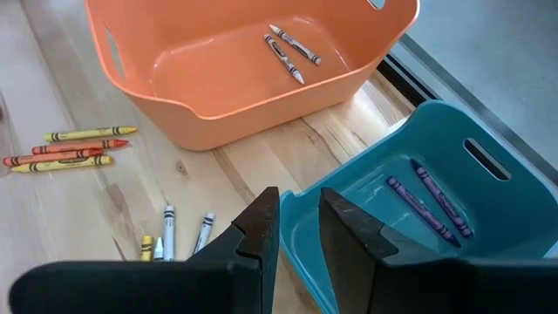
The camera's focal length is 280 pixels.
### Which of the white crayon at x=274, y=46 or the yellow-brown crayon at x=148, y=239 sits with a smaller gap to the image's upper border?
the white crayon

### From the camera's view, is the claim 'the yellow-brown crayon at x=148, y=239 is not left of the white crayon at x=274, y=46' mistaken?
yes

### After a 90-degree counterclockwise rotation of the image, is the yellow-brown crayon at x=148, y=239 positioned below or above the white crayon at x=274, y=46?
below

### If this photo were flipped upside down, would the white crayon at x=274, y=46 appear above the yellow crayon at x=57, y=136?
no

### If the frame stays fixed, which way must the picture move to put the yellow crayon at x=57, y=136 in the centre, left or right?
right

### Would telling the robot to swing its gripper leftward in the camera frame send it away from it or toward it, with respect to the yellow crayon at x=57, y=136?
toward it

